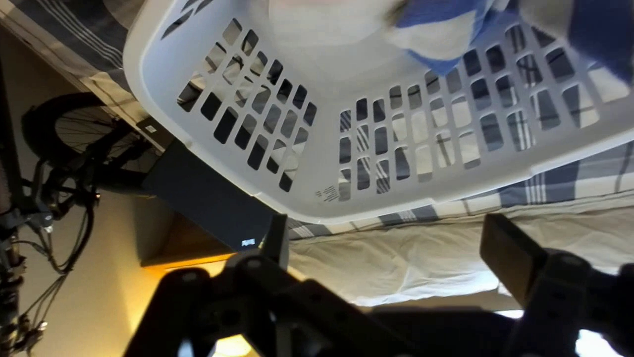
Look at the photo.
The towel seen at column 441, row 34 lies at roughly 440 mm from the camera.
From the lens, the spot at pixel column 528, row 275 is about 127 mm away.
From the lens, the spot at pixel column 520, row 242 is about 132 mm away.
